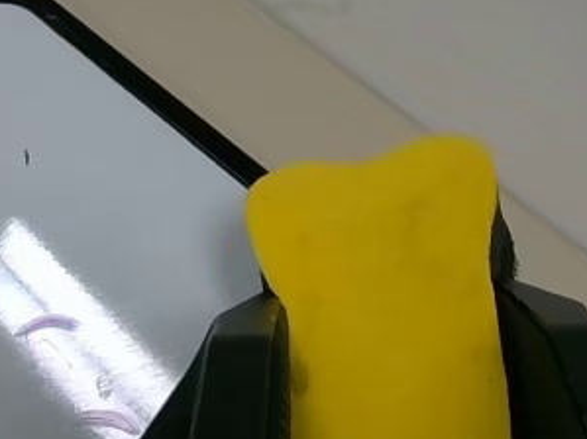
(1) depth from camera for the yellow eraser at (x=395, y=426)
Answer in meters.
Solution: 0.08 meters
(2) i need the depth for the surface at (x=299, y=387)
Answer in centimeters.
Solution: 9 centimeters
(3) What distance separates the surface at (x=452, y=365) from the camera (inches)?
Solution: 3 inches
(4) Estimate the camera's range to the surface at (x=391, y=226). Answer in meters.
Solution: 0.10 meters
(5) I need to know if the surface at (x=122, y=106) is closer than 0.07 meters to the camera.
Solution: No
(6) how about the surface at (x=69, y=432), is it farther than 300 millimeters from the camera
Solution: No
